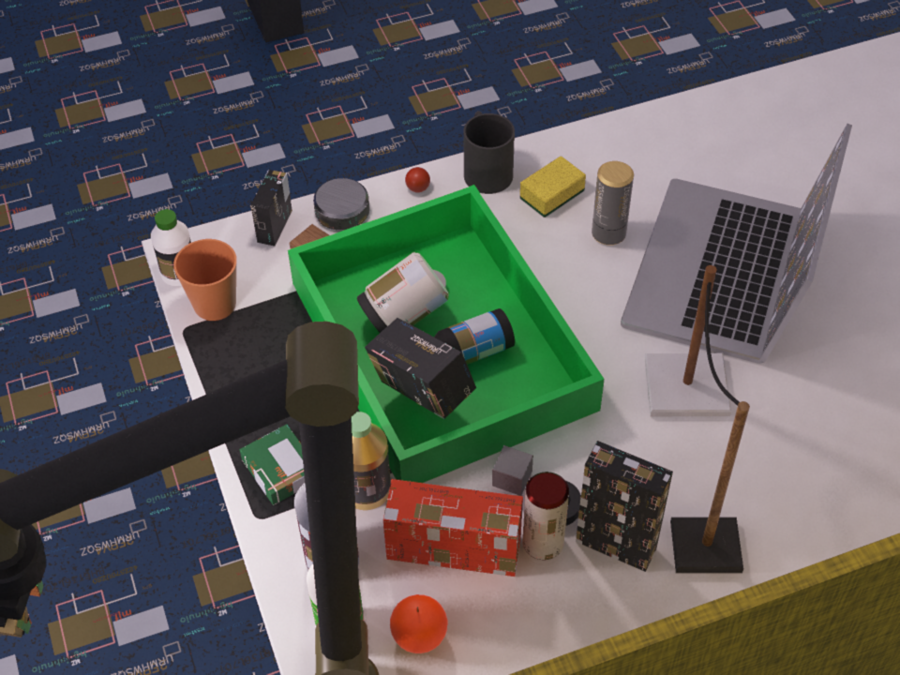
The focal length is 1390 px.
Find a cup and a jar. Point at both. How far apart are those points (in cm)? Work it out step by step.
Cup: at (208, 269), depth ~ 203.5 cm
Jar: at (403, 293), depth ~ 193.3 cm
Gap in the image plane ~ 29.1 cm
Depth gap = 203.5 - 193.3 = 10.2 cm
Total distance = sqrt(gap in the image plane**2 + depth gap**2) = sqrt(29.1**2 + 10.2**2) = 30.8 cm
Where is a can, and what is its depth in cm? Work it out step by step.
Location: (545, 515)
Edges: (524, 514), (566, 516)
Size in the image = sqrt((566 - 524)**2 + (516 - 514)**2) = 42 px
Actual size ~ 5.0 cm
Distance from the camera = focal length * actual size / size in the image = 1390 * 5.0 / 42 = 165.5 cm
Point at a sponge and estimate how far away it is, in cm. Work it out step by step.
Location: (552, 187)
Edges: (527, 203), (578, 168)
Size in the image = sqrt((578 - 527)**2 + (203 - 168)**2) = 62 px
Actual size ~ 9.7 cm
Distance from the camera = focal length * actual size / size in the image = 1390 * 9.7 / 62 = 217.5 cm
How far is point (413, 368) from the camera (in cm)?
180.8
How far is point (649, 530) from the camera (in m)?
1.690
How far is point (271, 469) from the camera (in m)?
1.837
